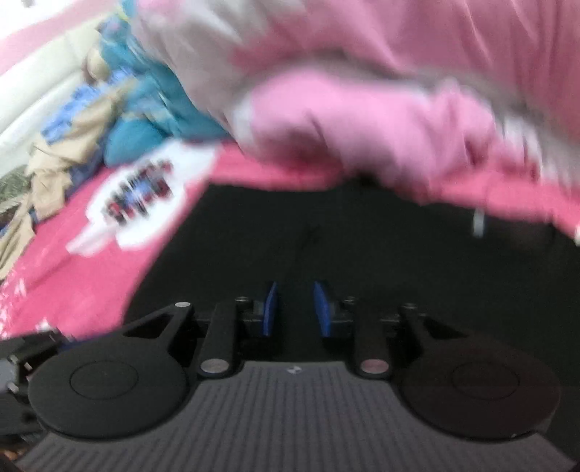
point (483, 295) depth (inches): 5.5
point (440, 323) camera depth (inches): 2.8
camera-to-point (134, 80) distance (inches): 15.3
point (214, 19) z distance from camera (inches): 7.1
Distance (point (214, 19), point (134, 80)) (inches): 12.6
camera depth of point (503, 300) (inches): 5.2
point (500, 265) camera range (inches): 5.7
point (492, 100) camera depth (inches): 7.1
